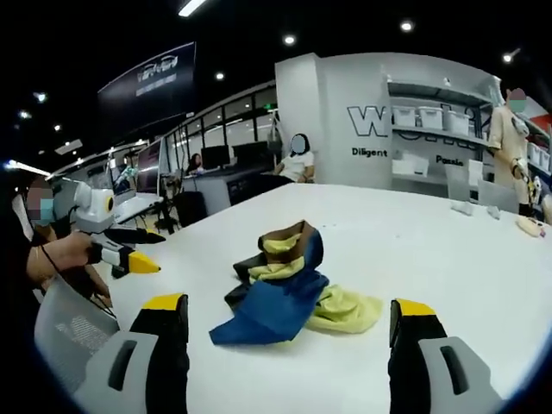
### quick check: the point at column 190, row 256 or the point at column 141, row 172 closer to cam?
The point at column 190, row 256.

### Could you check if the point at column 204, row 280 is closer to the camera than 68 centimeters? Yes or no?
Yes.

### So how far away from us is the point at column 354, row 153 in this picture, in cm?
243.7 centimeters.

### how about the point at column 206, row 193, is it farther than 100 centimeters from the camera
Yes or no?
Yes.

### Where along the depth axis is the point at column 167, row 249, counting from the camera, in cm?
48.6 centimeters.

